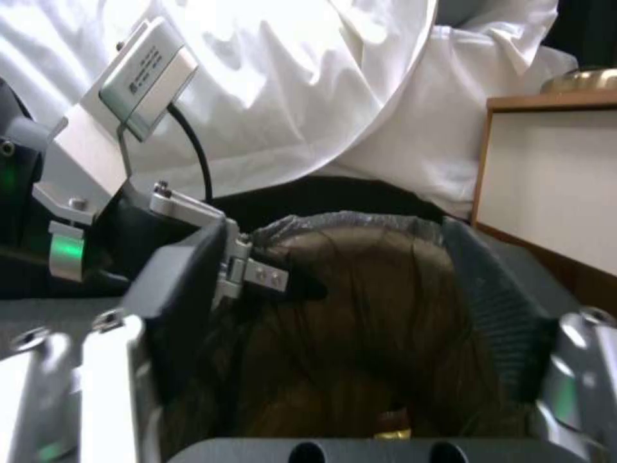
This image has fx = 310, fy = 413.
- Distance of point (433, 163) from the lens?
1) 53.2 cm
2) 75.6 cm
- 1) 53.2 cm
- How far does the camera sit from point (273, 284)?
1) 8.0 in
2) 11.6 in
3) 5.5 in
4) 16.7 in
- 1) 8.0 in
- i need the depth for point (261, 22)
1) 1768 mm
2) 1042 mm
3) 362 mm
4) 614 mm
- 3) 362 mm
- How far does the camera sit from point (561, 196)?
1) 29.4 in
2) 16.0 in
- 2) 16.0 in
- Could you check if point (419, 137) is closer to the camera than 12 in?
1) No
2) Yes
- 1) No
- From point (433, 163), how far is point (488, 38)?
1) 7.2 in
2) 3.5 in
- 1) 7.2 in
